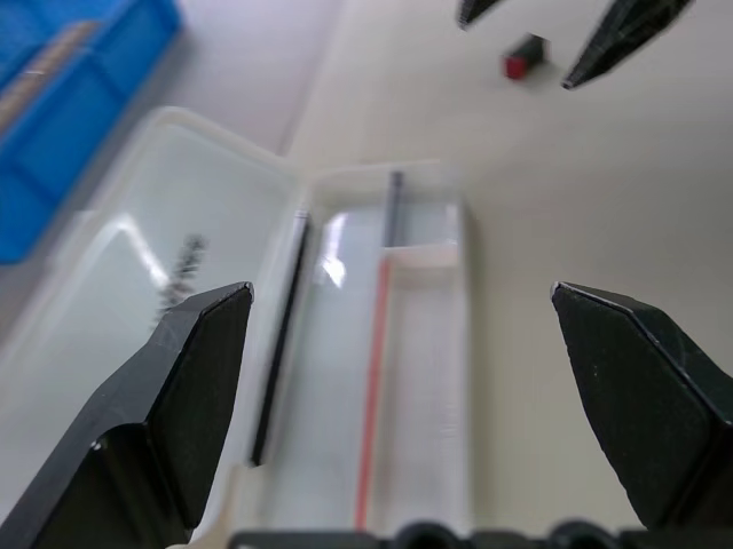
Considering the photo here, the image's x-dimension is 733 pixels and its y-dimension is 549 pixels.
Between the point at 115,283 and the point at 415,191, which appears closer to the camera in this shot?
the point at 115,283

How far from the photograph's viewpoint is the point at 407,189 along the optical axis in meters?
0.26

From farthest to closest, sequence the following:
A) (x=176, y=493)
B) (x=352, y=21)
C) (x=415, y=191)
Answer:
(x=352, y=21), (x=415, y=191), (x=176, y=493)

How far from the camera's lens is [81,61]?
0.35m

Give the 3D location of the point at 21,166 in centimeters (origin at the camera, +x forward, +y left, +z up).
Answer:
(29.9, 23.0, 7.4)

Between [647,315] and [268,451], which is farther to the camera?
[268,451]

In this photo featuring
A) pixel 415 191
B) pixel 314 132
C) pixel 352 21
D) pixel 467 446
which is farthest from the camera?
pixel 352 21

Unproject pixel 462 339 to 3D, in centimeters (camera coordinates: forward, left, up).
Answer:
(19.9, -4.2, -2.8)

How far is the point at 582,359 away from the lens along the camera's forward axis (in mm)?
93

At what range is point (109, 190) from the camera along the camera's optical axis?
202 mm

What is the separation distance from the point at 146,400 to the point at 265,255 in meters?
0.19

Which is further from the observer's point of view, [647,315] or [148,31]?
[148,31]

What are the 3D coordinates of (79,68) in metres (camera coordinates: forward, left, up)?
(0.348, 0.223, 0.163)

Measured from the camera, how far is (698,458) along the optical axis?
0.204 feet

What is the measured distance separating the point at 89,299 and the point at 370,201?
0.492 ft

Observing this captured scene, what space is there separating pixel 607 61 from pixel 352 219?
0.469 ft

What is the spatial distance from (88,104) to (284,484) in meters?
0.34

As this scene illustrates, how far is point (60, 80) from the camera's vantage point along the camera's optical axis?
331 mm

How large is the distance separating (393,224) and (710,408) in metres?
0.20

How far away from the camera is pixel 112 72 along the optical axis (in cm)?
38.2

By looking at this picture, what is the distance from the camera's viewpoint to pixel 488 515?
0.16 m

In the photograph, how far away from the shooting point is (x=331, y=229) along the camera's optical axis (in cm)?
25.8

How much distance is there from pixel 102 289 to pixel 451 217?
0.554 feet
